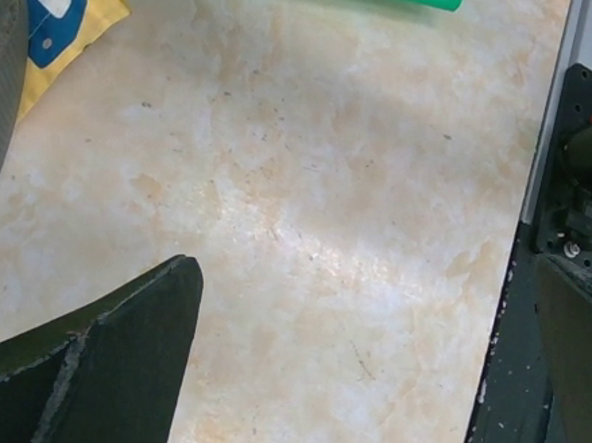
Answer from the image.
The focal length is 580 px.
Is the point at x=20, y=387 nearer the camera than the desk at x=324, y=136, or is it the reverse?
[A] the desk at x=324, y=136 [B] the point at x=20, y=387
B
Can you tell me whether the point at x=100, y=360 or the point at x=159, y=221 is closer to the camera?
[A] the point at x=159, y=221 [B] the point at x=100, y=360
B
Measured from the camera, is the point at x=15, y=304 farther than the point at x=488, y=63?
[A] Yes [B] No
B
